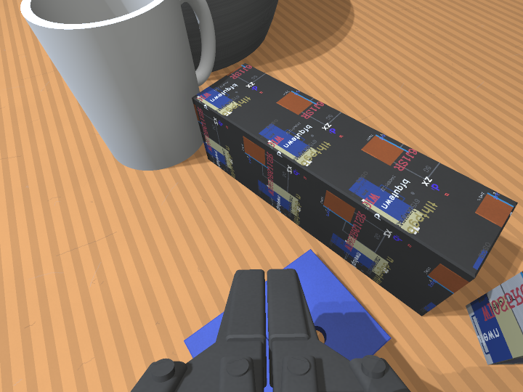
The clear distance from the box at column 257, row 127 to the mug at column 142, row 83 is 1.1 cm.
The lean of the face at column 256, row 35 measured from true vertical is 19°.
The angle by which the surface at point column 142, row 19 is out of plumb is 0°.
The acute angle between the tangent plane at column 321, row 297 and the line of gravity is 90°.
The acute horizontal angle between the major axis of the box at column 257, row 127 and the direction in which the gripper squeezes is 43°.
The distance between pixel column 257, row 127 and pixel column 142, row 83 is 6.3 cm.
